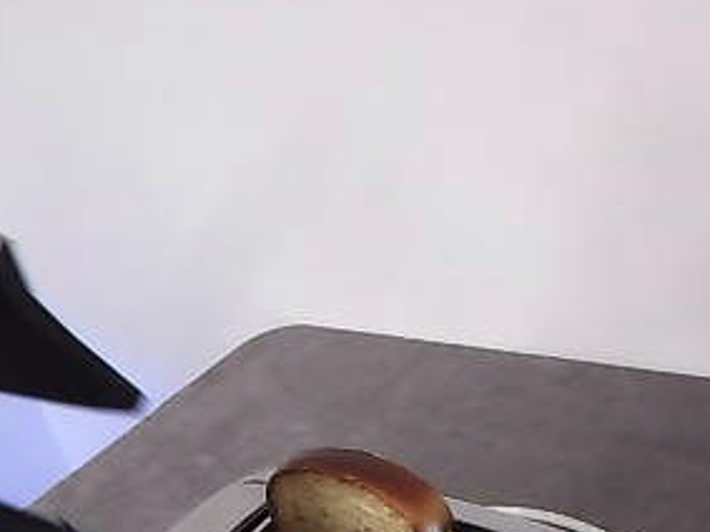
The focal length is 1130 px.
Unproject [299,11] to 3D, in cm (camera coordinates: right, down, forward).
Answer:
(-4.7, -21.0, 95.8)

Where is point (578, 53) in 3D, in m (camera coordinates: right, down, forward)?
(0.153, -0.145, 0.821)

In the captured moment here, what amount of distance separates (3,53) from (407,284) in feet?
1.82

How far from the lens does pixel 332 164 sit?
1.02m

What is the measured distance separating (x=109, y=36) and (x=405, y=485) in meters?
0.79

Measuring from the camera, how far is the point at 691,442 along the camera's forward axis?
2.646 feet

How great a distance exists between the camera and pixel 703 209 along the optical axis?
0.81 meters

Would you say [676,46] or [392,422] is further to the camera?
[392,422]

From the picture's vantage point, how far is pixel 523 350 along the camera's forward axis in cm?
97.9

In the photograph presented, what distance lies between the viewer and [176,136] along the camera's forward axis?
1.13 meters

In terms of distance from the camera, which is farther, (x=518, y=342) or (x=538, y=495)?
(x=518, y=342)

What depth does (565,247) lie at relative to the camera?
2.967 feet

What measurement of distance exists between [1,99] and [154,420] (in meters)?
0.47

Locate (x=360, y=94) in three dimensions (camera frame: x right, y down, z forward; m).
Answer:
(0.003, -0.142, 0.960)

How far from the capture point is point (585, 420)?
2.833 feet

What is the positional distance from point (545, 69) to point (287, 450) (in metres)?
0.36

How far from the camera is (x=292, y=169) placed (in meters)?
1.05

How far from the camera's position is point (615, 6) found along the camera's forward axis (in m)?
0.79

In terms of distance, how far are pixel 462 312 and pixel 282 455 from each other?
0.20 m

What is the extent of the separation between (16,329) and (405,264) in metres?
0.64
